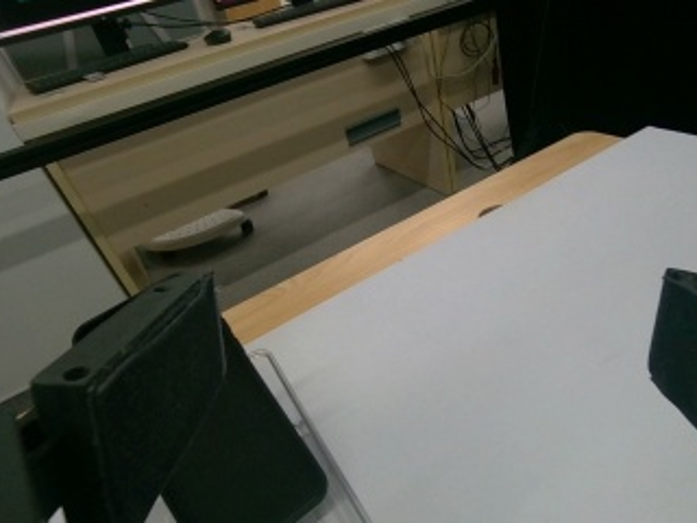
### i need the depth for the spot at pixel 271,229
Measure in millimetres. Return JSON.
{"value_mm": 1940}

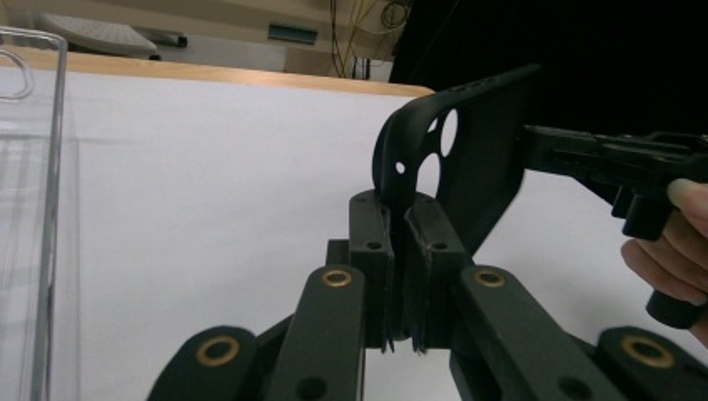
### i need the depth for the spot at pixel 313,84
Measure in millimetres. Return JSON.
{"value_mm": 541}

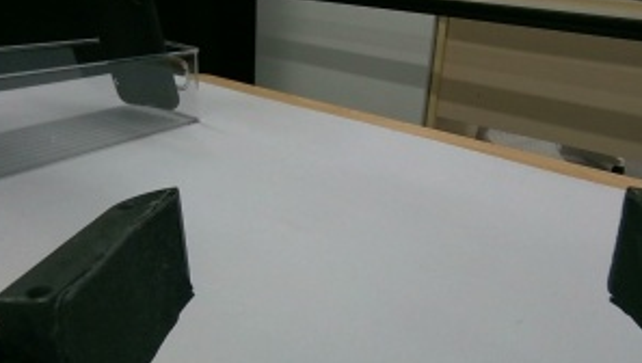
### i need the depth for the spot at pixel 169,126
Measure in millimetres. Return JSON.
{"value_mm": 471}

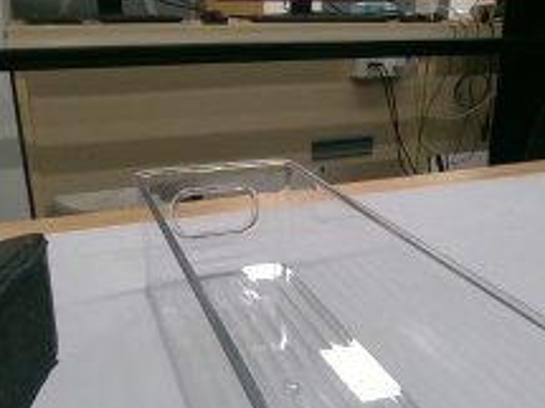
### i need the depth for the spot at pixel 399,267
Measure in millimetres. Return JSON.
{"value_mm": 242}

